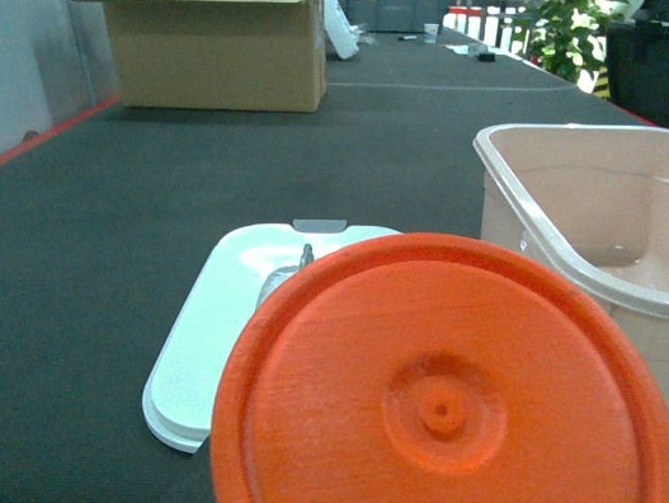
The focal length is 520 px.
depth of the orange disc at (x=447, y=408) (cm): 6.4
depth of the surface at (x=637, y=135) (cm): 51.2
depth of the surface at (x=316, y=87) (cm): 119.1
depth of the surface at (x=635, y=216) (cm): 53.8
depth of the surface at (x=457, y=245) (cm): 6.7
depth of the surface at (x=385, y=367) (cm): 6.4
